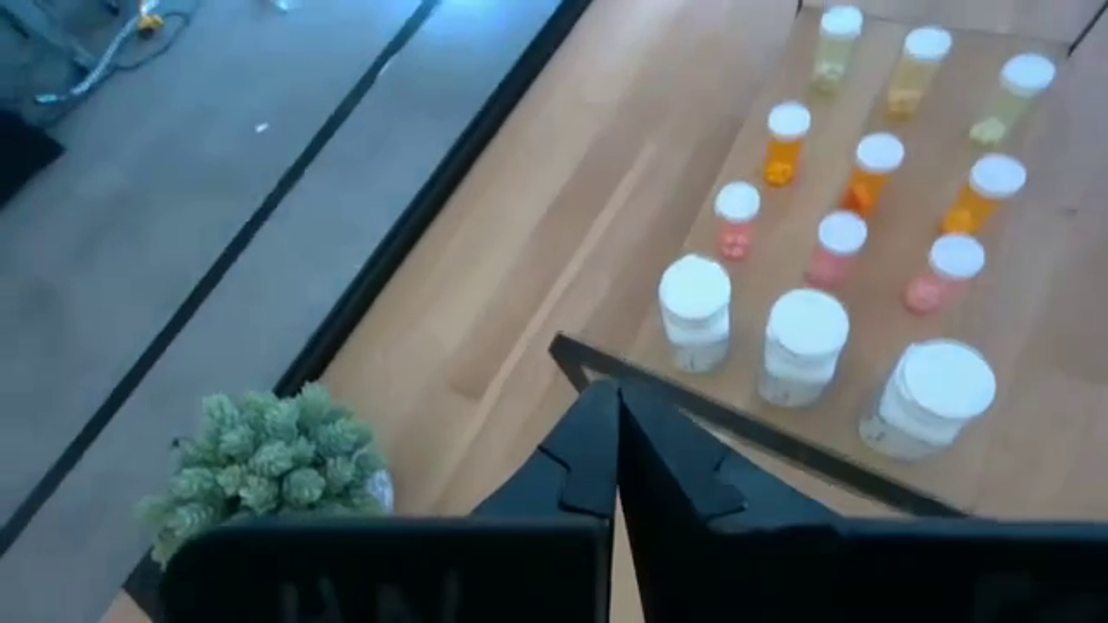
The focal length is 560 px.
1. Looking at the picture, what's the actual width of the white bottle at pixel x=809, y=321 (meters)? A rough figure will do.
Maybe 0.04 meters.
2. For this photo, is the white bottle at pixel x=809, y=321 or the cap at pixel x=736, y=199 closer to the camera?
The white bottle sits closer.
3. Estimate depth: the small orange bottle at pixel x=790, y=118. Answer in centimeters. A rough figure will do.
It's 38 centimeters away.
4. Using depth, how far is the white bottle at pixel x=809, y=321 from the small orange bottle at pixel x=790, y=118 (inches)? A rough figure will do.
It comes to 6 inches.
